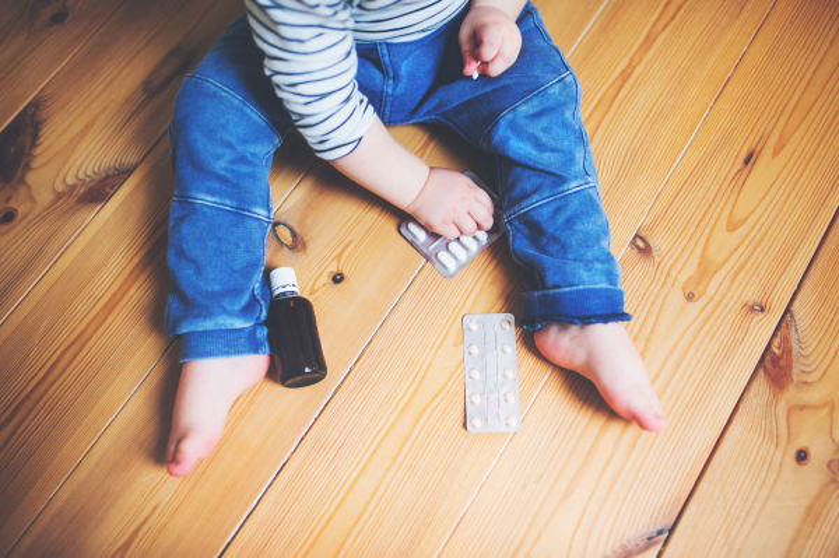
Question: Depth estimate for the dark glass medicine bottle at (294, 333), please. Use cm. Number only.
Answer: 44.0

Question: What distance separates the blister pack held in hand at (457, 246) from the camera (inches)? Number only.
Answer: 18.8

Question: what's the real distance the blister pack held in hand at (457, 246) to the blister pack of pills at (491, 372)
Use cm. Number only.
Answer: 10.1

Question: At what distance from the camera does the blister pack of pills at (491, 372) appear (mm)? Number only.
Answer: 464

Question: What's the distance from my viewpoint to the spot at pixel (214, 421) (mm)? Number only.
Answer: 428

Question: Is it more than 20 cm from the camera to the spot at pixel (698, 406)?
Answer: Yes

